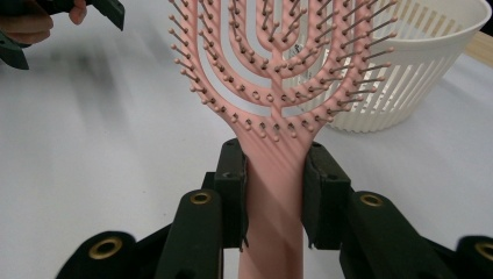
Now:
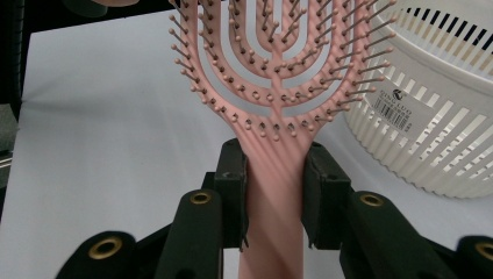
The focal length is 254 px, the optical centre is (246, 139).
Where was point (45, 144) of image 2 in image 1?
[23, 125]
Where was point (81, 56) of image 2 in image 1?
[49, 47]
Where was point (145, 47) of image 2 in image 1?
[107, 33]
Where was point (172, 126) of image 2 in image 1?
[131, 99]
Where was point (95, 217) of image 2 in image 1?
[69, 177]
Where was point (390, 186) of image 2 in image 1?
hidden
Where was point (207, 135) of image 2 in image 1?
[161, 104]
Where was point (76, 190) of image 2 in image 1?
[51, 158]
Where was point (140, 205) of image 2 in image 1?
[104, 164]
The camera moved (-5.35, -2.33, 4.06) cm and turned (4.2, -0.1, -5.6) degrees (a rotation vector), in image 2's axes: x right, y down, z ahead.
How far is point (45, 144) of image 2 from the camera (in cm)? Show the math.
Same point in image 1: (23, 125)
Lens distortion: small
Without the rotation = (23, 125) rotated by (-4.2, 0.1, 5.6) degrees = (26, 122)
Disparity in y = 122 − 144 = -22 px
Pixels from centre = 122 − 139 = -17 px
Depth = (focal length × move down − pixels from centre × move ahead) / disparity = (254 × (-2.33) − (-17) × 4.06) / (-22) = (-591.82 − (-69.02)) / (-22) = -522.8 / (-22) = 23.8 cm
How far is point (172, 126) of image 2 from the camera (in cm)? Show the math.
Same point in image 1: (131, 99)
Lens distortion: small
Without the rotation = (131, 99) rotated by (-4.2, 0.1, 5.6) degrees = (136, 107)
Disparity in x = 136 − 172 = -36 px
Pixels from centre = 136 − 246 = -110 px
Depth = (focal length × move right − pixels from centre × move ahead) / disparity = (254 × (-5.35) − (-110) × 4.06) / (-36) = (-1358.9 − (-446.6)) / (-36) = -912.3 / (-36) = 25.3 cm
